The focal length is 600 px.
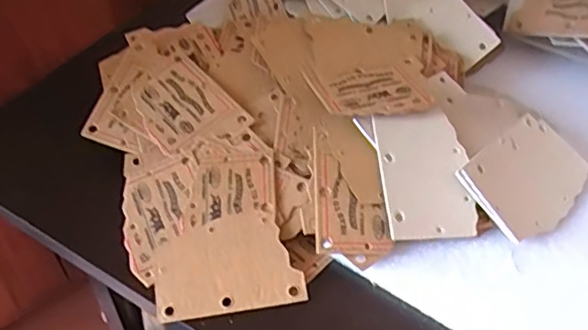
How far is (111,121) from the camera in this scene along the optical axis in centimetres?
37.9

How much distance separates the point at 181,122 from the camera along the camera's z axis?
1.223 ft

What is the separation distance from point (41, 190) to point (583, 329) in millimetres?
398

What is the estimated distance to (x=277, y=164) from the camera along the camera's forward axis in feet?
1.17

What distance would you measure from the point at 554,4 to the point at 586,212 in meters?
0.16

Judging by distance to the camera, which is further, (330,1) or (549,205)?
(330,1)

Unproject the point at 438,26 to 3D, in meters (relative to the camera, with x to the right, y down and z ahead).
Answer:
(0.102, -0.098, 0.420)

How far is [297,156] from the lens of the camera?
360 millimetres

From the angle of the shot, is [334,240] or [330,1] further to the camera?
[330,1]

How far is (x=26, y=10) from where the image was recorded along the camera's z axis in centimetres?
99.2

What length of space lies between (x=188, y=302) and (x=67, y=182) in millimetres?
226

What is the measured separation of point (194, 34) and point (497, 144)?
0.709ft

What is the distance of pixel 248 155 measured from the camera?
0.36m

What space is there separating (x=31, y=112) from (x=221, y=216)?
173 millimetres

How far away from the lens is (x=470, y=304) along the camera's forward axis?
1.046 feet

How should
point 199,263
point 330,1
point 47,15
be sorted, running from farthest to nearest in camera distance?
1. point 47,15
2. point 330,1
3. point 199,263

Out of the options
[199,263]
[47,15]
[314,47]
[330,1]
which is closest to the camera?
[199,263]

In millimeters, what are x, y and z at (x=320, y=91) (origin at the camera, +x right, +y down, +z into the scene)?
(16, -45, 370)

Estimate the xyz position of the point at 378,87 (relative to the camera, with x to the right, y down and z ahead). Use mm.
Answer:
(52, -48, 366)

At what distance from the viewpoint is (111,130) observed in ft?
1.24

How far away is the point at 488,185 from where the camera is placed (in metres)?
0.34

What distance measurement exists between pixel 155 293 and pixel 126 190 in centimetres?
6.5

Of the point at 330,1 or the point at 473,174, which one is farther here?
the point at 330,1
